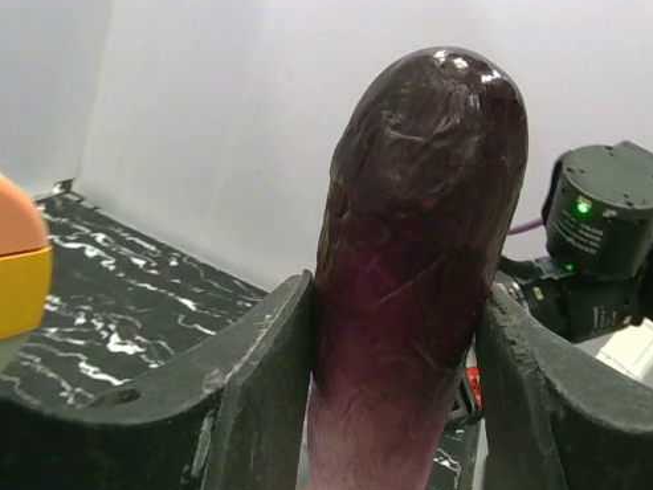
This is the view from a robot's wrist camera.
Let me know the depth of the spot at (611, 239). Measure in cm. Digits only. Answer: 27.0
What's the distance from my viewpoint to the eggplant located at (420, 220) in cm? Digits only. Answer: 11.2
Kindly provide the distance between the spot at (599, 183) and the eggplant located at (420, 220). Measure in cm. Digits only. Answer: 20.0
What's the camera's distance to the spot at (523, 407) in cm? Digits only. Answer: 8.5
